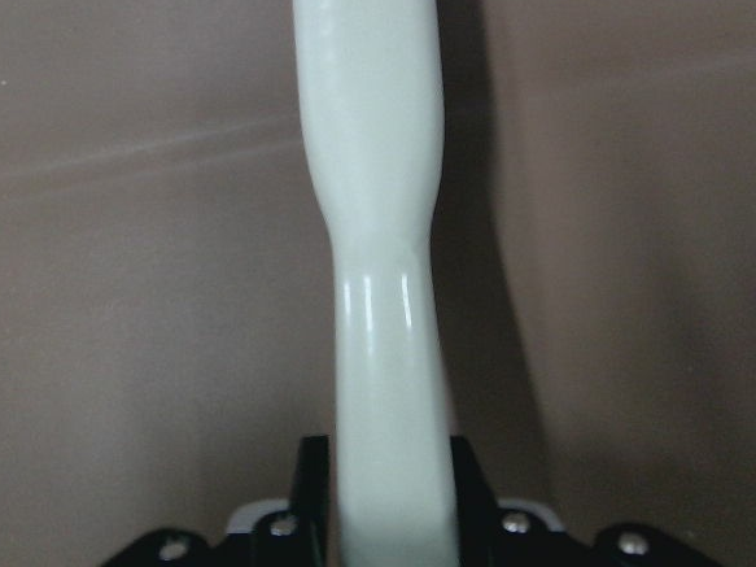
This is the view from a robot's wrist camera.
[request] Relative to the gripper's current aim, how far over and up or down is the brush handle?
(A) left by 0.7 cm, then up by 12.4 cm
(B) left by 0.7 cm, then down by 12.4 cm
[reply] A
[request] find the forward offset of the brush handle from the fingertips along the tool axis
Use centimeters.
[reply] 1.3 cm
